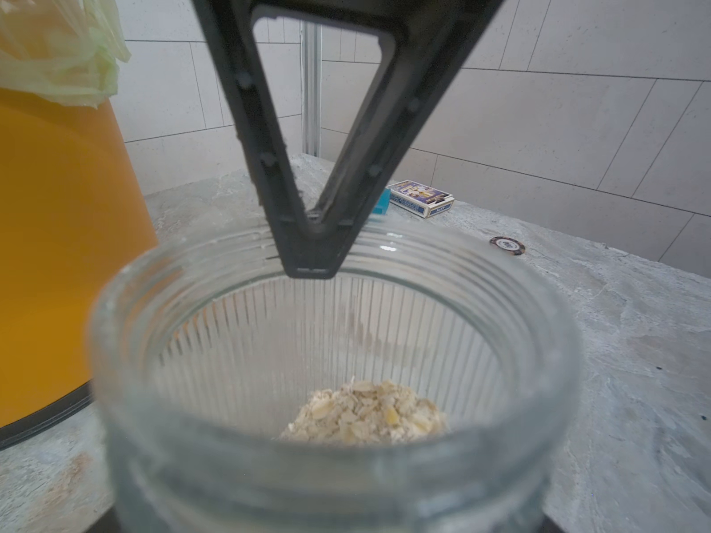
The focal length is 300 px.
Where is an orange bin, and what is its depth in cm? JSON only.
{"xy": [29, 217], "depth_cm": 15.1}
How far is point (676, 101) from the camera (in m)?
0.34
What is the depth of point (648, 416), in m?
0.20
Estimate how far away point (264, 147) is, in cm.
7.3
